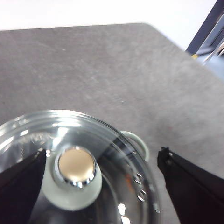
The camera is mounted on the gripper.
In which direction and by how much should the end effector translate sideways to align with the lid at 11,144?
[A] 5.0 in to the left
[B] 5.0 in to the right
[A] 5.0 in to the left
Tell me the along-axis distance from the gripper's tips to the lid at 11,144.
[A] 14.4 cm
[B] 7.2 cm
[A] 14.4 cm
